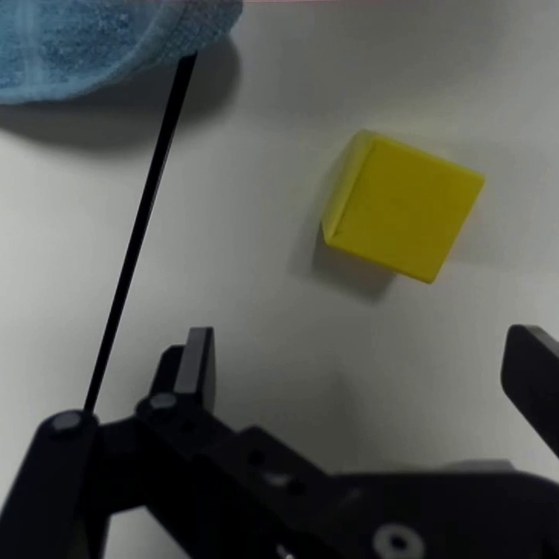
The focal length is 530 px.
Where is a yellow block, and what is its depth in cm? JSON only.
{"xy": [407, 210], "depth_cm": 21.6}
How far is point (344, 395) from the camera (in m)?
0.301
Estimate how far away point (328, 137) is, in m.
0.260
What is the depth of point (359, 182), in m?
0.214
